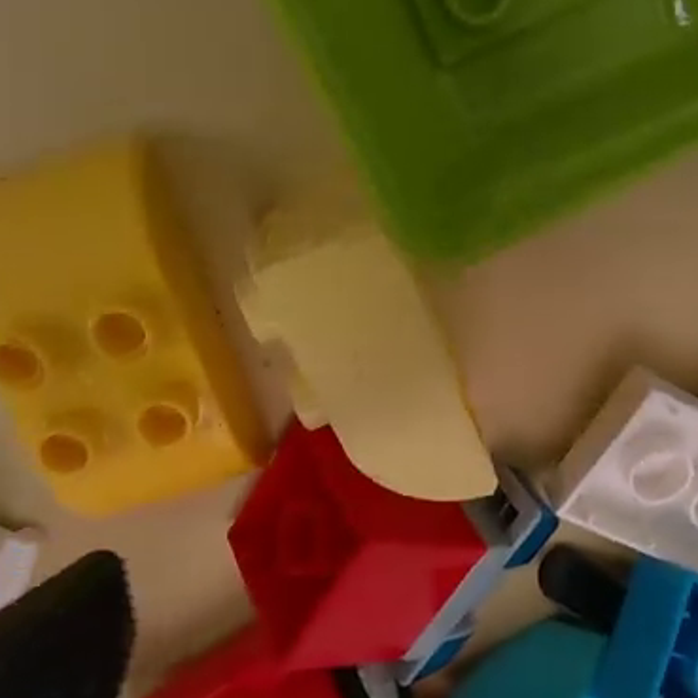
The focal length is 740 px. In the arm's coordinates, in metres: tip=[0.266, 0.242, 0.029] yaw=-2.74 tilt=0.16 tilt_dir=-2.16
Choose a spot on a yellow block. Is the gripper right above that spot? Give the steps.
Yellow block: at (101, 326)
Spot straight below the gripper: (395, 453)
Offset right in the image ≈ -0.047 m
Offset up in the image ≈ 0.023 m
Image right, in the arm's axes = (cos(yaw), sin(yaw)) = (cos(-2.74), sin(-2.74)) = (-0.920, -0.391)
Image up, in the arm's axes = (-sin(yaw), cos(yaw)) = (0.391, -0.920)
Move = offset right × image right + offset up × image up = -0.047 × (-0.920, -0.391) + 0.023 × (0.391, -0.920) = (0.052, -0.003) m
Goal = tip + move = (0.266, 0.242) + (0.052, -0.003) = (0.318, 0.239) m
Distance to move = √(0.052² + (-0.003)²) = 0.052 m
Lined up (within 0.02 m)? 0.052 ≥ 0.02, so no
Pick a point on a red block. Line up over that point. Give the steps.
Red block: at (328, 541)
Spot straight below the gripper: (395, 453)
Offset right in the image ≈ -0.012 m
Offset up in the image ≈ -0.021 m
Image right, in the arm's axes = (cos(yaw), sin(yaw)) = (cos(-2.74), sin(-2.74)) = (-0.920, -0.391)
Image up, in the arm's axes = (-sin(yaw), cos(yaw)) = (0.391, -0.920)
Move = offset right × image right + offset up × image up = -0.012 × (-0.920, -0.391) + (-0.021) × (0.391, -0.920) = (0.003, 0.024) m
Goal = tip + move = (0.266, 0.242) + (0.003, 0.024) = (0.269, 0.266) m
Distance to move = √(0.003² + 0.024²) = 0.024 m
Lined up before moving (within 0.02 m)? 0.024 ≥ 0.02, so no
